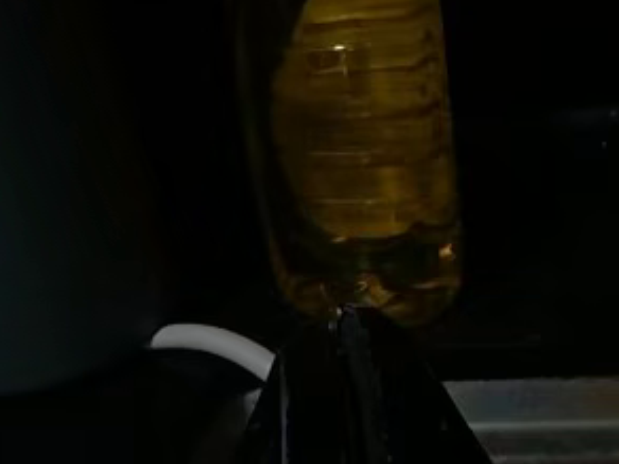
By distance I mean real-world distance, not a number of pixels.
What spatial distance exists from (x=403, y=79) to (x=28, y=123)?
133mm

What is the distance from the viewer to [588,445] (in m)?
0.304

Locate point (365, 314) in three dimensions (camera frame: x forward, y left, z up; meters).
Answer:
(0.103, -0.007, -0.010)

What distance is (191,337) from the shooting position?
0.340 meters

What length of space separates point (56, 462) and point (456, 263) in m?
0.168

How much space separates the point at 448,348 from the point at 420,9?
12.5 centimetres

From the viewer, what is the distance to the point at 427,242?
33.4cm

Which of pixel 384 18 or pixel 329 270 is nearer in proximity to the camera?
pixel 384 18

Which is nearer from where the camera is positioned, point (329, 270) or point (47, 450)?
point (47, 450)

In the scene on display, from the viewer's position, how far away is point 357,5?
30.0 centimetres

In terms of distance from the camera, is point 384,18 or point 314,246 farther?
point 314,246

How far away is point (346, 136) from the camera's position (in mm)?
325

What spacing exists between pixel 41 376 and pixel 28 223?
0.064m

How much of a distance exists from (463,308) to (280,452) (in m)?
0.268

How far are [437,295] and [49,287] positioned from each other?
0.490 feet

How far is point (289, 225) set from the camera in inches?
13.74

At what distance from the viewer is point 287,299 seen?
360 millimetres

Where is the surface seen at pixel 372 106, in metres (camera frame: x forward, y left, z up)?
(0.316, -0.023, 0.047)

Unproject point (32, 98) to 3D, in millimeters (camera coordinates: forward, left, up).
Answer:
(286, 95, 46)

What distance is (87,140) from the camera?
30.5 centimetres

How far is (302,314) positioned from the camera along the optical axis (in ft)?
1.167
